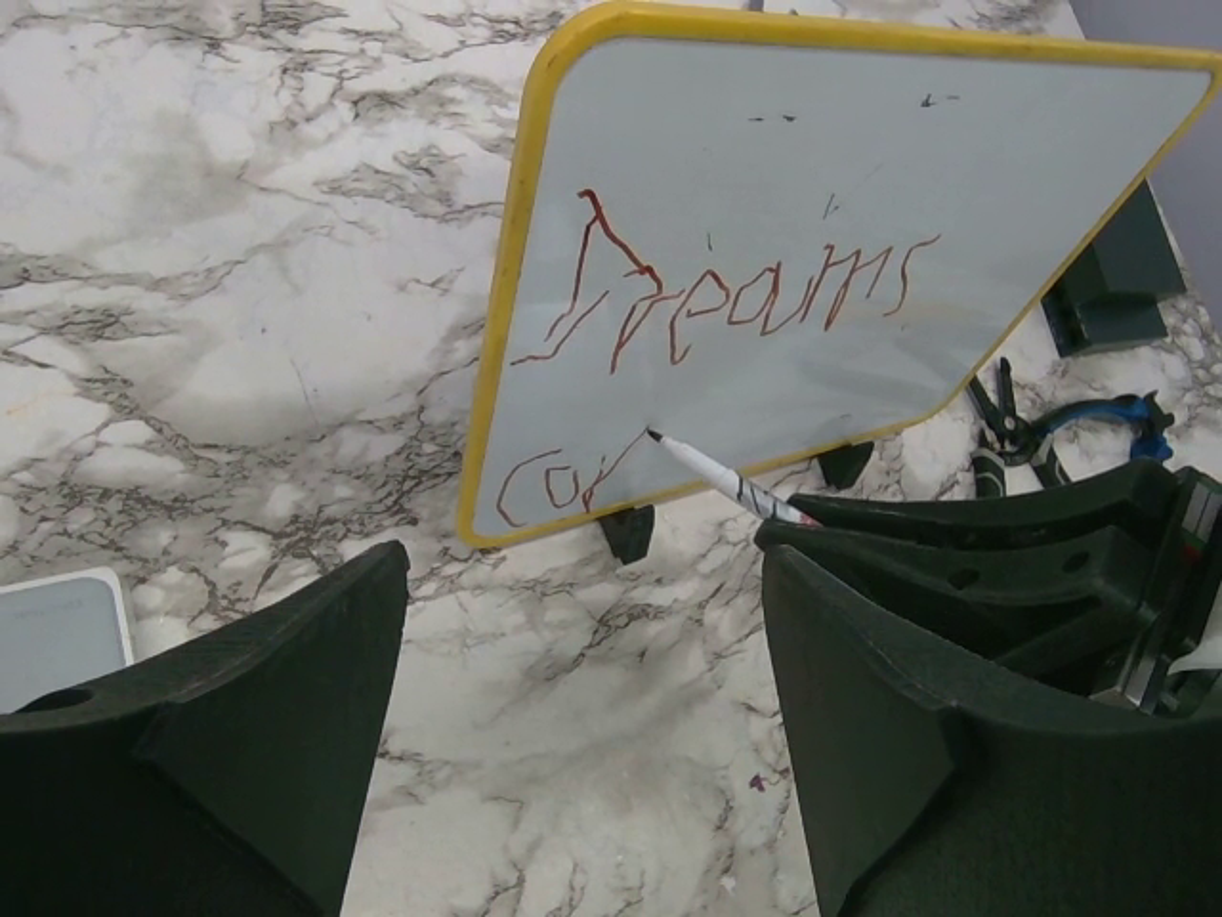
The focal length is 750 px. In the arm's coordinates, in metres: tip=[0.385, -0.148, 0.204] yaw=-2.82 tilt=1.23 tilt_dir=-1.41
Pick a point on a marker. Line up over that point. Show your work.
Marker: pixel (722, 478)
Spot straight below the gripper: (418, 642)
Gap right in the picture ≈ 0.092 m
Gap up in the picture ≈ 0.056 m
Picture right, in the arm's axes = (cos(yaw), sin(yaw)) = (cos(-2.82), sin(-2.82)) = (-0.949, -0.316)
Picture up, in the arm's axes = (-sin(yaw), cos(yaw)) = (0.316, -0.949)
Move = gap right · picture right + gap up · picture up = 0.092 · (-0.949, -0.316) + 0.056 · (0.316, -0.949) = (-0.070, -0.082) m
New position = tip + move = (0.385, -0.148) + (-0.070, -0.082) = (0.315, -0.230) m
Distance to move = √((-0.070)² + (-0.082)²) = 0.108 m
Lined up to begin with (within 0.02 m)? 0.108 ≥ 0.02, so no
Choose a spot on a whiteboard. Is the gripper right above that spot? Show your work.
Whiteboard: pixel (783, 224)
Spot straight below the gripper: (418, 642)
Gap right in the picture ≈ 0.070 m
Gap up in the picture ≈ 0.111 m
Picture right, in the arm's axes = (cos(yaw), sin(yaw)) = (cos(-2.82), sin(-2.82)) = (-0.949, -0.316)
Picture up, in the arm's axes = (-sin(yaw), cos(yaw)) = (0.316, -0.949)
Move = gap right · picture right + gap up · picture up = 0.070 · (-0.949, -0.316) + 0.111 · (0.316, -0.949) = (-0.031, -0.127) m
New position = tip + move = (0.385, -0.148) + (-0.031, -0.127) = (0.354, -0.275) m
Distance to move = √((-0.031)² + (-0.127)²) = 0.131 m
Lined up (within 0.02 m)? 0.131 ≥ 0.02, so no
